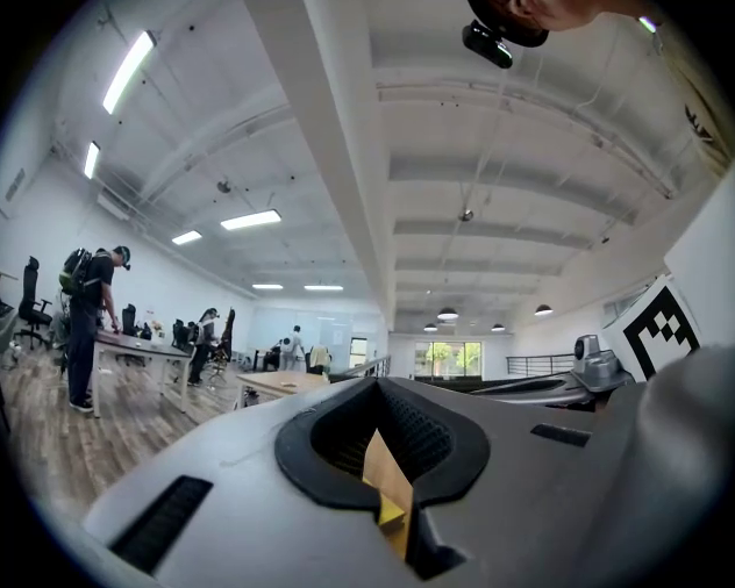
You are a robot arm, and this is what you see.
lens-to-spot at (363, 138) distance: 1.00 m
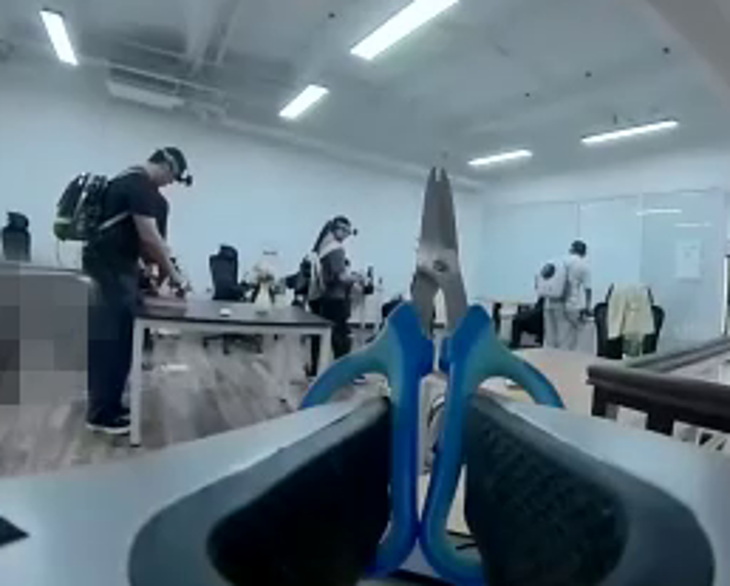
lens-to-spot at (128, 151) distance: 4.98 m
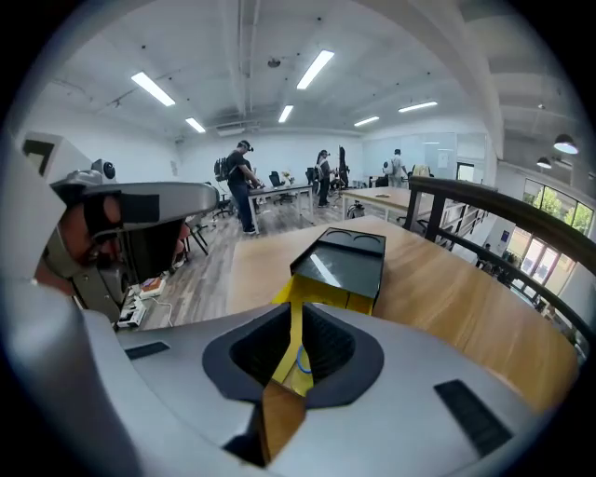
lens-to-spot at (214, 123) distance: 3.64 m
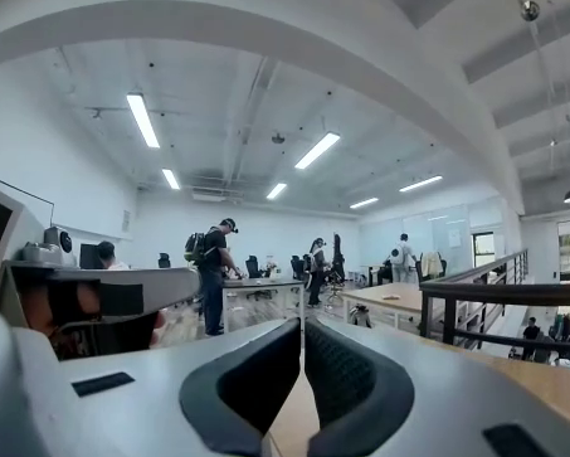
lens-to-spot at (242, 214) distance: 5.84 m
